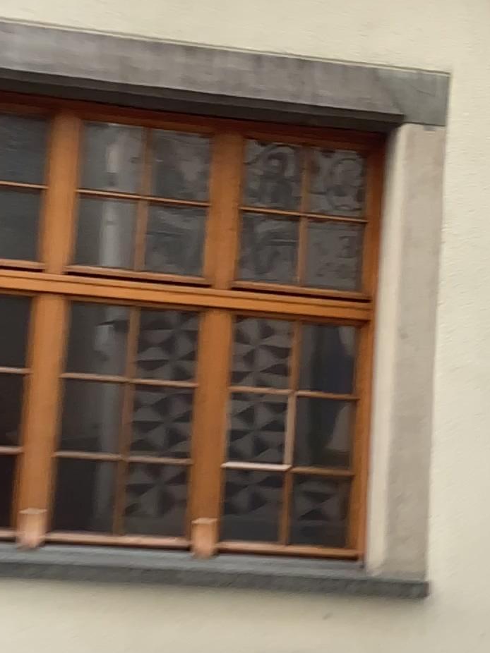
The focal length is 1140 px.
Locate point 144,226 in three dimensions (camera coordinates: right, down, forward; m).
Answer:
(-0.42, -0.42, 4.70)

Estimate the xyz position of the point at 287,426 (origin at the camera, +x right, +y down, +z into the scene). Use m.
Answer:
(0.18, 0.42, 4.78)

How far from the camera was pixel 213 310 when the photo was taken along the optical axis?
15.5 feet

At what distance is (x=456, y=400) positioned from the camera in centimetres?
467

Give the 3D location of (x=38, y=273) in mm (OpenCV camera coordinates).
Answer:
(-841, -216, 4593)

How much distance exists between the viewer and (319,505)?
4754 mm

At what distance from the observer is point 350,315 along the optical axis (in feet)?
16.0

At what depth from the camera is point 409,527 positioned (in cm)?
462

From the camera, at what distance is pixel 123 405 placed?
4636mm

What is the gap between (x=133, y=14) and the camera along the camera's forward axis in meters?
4.51

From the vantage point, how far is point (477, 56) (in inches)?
191

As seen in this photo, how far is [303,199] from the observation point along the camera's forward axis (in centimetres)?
491
